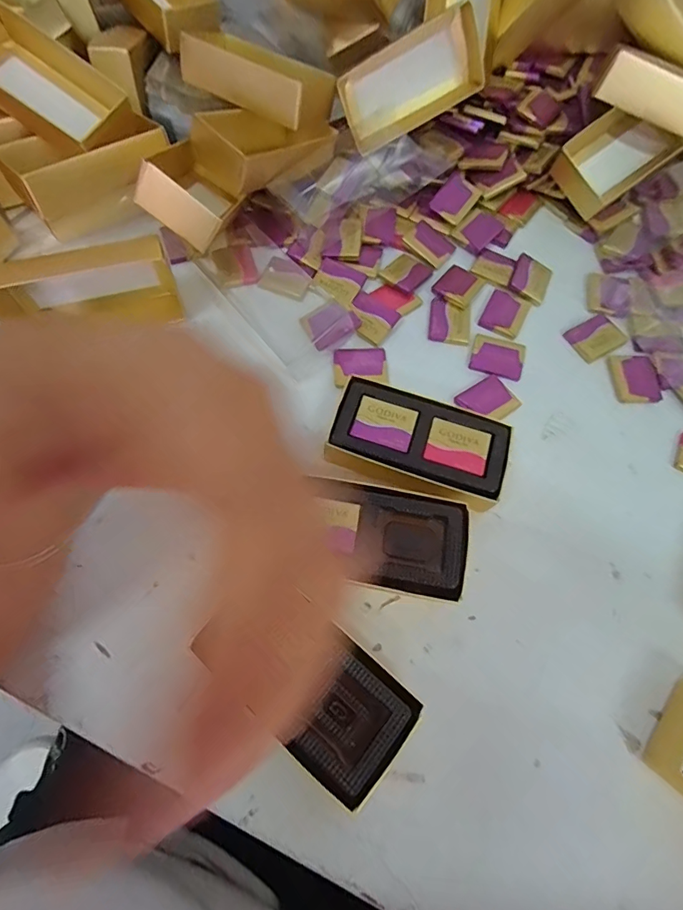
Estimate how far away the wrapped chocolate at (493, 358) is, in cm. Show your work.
Edge pixels: (471, 350), (523, 364)
Actual size: about 4.2 cm
Apparent size = sqrt((523 - 471)^2 + (364 - 350)^2) = 54 px
Focal length: about 460 px
Depth = focal length * actual size / apparent size = 460 * 4.2 / 54 = 35.8 cm
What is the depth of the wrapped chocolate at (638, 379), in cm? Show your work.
Edge pixels: (611, 379), (659, 379)
Actual size: about 3.7 cm
Apparent size = 659 - 611 = 48 px
Depth = focal length * actual size / apparent size = 460 * 3.7 / 48 = 35.5 cm
